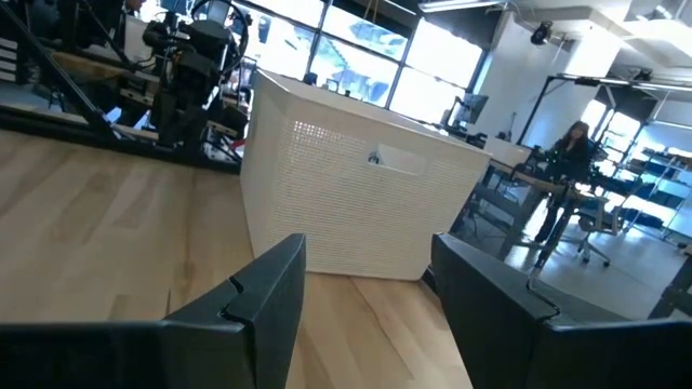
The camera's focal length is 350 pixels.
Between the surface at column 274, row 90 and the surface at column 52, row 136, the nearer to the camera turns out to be the surface at column 274, row 90.
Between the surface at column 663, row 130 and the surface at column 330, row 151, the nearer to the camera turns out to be the surface at column 330, row 151.
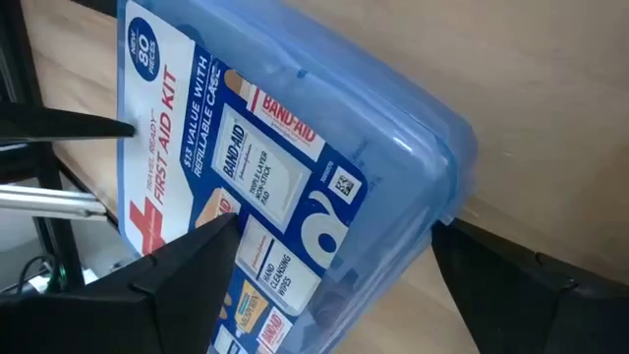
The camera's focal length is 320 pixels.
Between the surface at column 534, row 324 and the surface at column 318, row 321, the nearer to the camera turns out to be the surface at column 534, row 324.
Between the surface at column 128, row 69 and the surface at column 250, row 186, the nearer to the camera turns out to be the surface at column 250, row 186.
